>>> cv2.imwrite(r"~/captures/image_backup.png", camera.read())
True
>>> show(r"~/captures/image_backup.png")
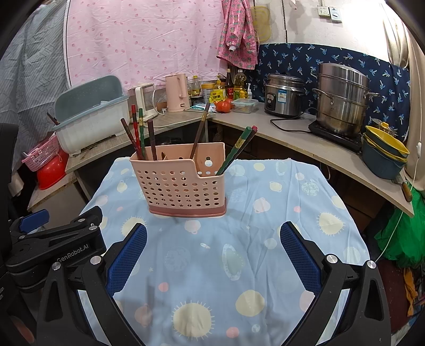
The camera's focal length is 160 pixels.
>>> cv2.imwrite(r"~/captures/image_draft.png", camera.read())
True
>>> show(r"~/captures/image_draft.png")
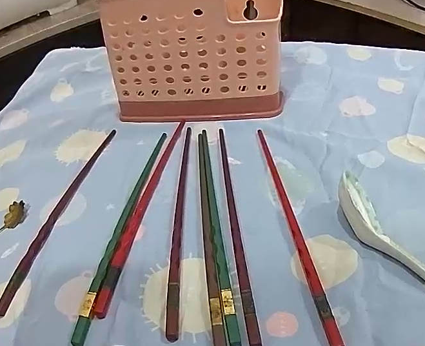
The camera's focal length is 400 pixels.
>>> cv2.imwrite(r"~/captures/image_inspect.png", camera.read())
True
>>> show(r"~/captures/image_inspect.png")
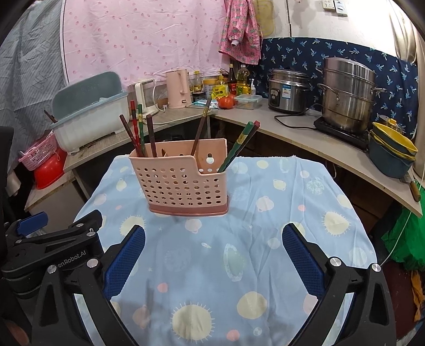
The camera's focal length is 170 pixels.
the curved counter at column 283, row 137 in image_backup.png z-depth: 0.639 meters.
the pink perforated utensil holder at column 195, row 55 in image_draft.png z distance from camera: 0.392 meters.
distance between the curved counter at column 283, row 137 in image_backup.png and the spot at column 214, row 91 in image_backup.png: 0.638 meters.
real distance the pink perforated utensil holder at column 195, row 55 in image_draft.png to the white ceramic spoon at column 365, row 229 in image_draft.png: 0.240 meters.
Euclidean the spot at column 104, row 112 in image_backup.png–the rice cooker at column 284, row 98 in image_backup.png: 0.937 meters.
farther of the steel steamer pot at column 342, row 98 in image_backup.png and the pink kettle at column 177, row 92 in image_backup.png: The pink kettle.
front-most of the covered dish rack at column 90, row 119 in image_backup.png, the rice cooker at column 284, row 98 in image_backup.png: The covered dish rack.
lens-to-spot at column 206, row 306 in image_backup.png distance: 0.203 meters.
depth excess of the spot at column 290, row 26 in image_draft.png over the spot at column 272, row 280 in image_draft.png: 0.836 meters.
